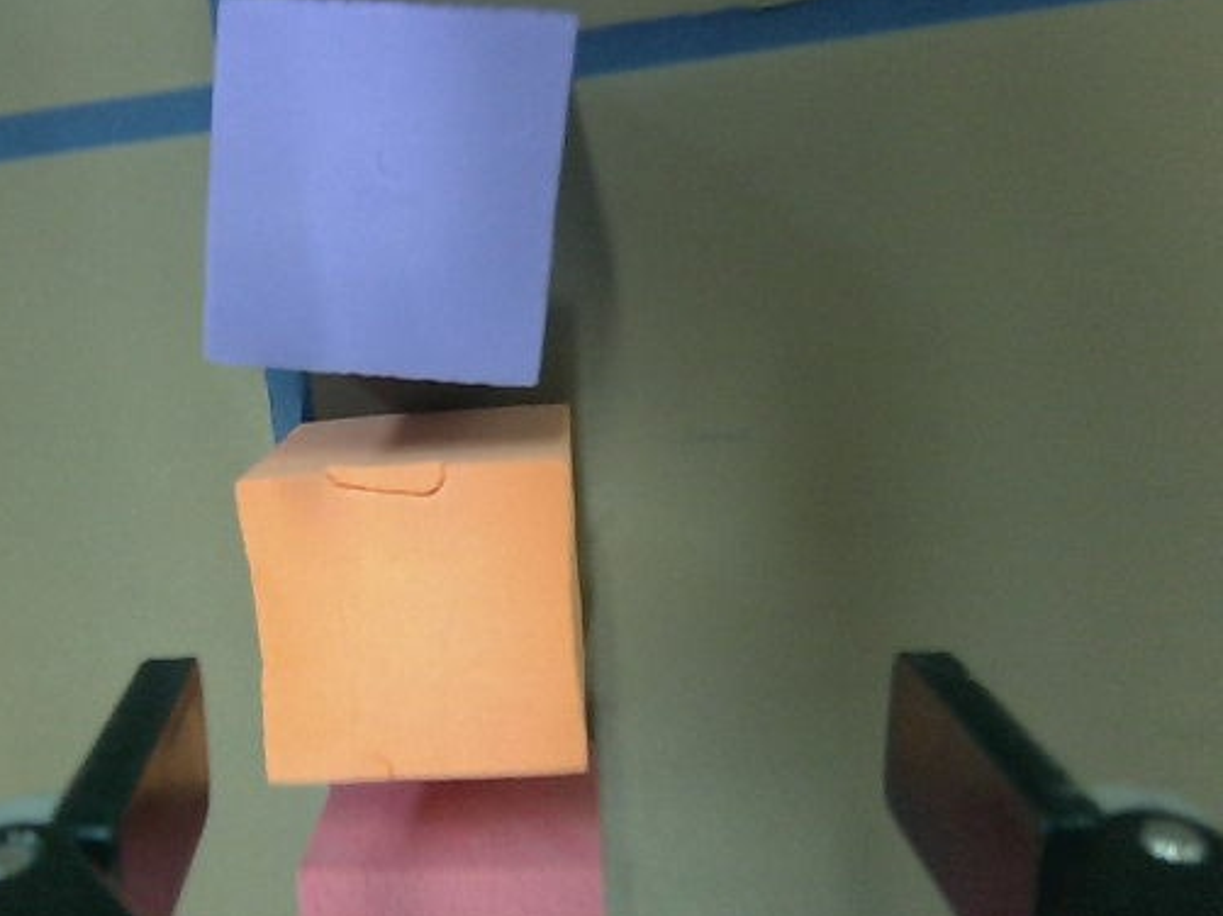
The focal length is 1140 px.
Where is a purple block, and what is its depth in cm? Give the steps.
Location: (386, 135)
Endpoints: (371, 373), (399, 3)
Size in pixels = √((399 − 371)² + (373 − 3)²) = 371 px
Actual size ≈ 5.7 cm
Depth = focal length × actual size / size in pixels = 1140 × 5.7 / 371 = 17.5 cm
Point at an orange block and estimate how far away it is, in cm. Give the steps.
Location: (408, 539)
Endpoints: (256, 607), (579, 587)
Size in pixels = √((579 − 256)² + (607 − 587)²) = 324 px
Actual size ≈ 5.6 cm
Depth = focal length × actual size / size in pixels = 1140 × 5.6 / 324 = 19.7 cm
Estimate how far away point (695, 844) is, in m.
0.26
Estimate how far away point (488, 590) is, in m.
0.20
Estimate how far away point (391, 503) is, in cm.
19.3
